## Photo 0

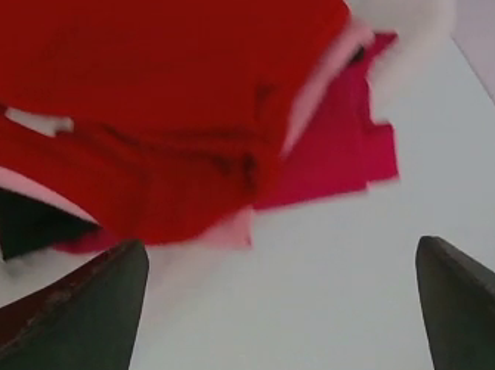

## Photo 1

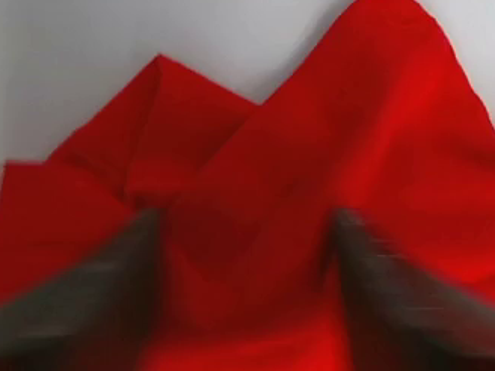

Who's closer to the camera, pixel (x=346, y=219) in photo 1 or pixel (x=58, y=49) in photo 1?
Pixel (x=346, y=219) in photo 1.
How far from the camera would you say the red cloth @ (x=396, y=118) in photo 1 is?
15.6 cm.
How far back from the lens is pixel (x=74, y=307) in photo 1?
8.7 cm.
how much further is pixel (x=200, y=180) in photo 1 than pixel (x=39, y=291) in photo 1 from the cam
6.3 cm.
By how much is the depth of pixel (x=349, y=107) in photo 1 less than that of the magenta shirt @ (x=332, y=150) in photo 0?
11.0 cm.
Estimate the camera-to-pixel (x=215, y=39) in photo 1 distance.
16.4 cm.
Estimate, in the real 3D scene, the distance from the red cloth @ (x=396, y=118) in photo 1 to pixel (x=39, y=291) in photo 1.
10.2 cm.
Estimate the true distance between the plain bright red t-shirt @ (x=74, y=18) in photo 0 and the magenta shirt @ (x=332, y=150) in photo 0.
13.9 cm.
